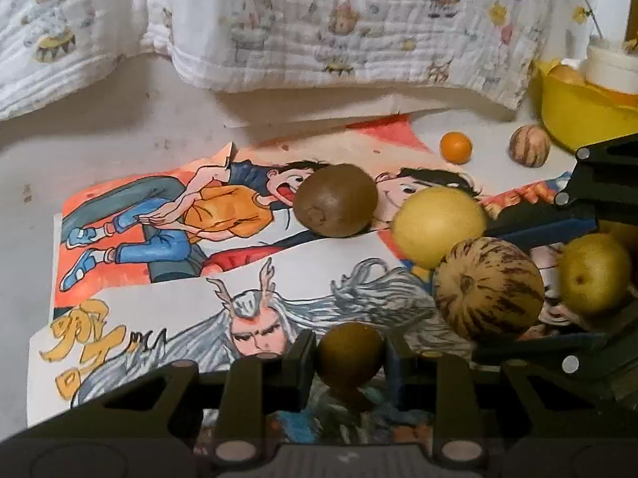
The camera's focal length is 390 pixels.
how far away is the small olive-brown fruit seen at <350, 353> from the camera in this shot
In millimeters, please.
about 143 mm
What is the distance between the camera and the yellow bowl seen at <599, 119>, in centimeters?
about 37.0 cm
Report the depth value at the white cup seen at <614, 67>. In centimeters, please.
about 35.2 cm
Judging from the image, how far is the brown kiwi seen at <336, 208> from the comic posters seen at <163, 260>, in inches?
about 4.9 in
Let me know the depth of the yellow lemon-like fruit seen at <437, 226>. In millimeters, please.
about 233 mm
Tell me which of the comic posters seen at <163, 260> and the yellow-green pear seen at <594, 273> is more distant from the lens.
the comic posters
